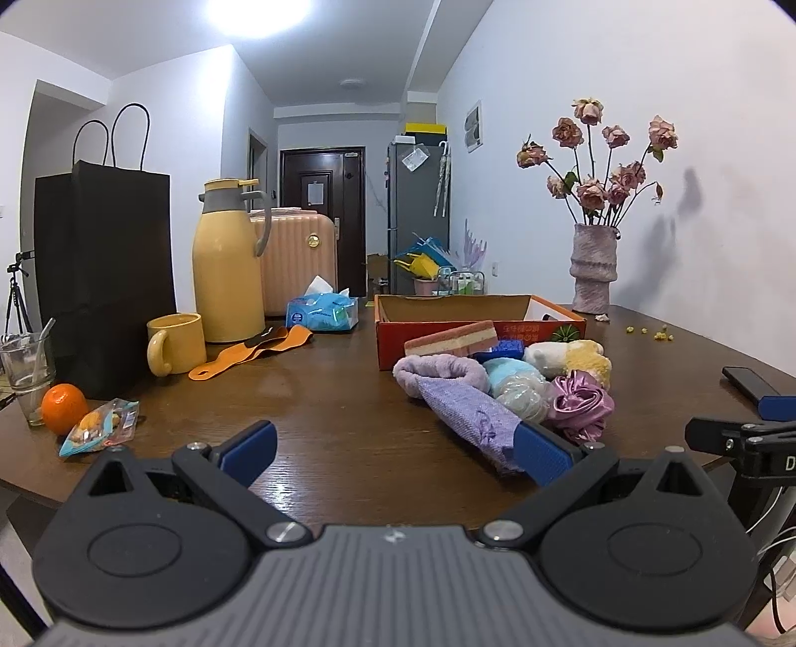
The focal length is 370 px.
- Would someone who claims the snack packet at (109, 425) lies right of the image centre be mistaken?
= yes
- Swinging the camera right or left would put the snack packet at (109, 425) closer to the centre of view. Which is it?
= left
- Ranked by vertical place in the image, with rank 1 nearest the top edge, which of the blue tissue pack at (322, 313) or the snack packet at (109, 425) has the higher-numbered rank?
= the snack packet
- With view-space z negative in front of the camera, would the snack packet at (109, 425) or the blue tissue pack have a z of smaller magnitude? Answer the blue tissue pack or the snack packet at (109, 425).
= the snack packet
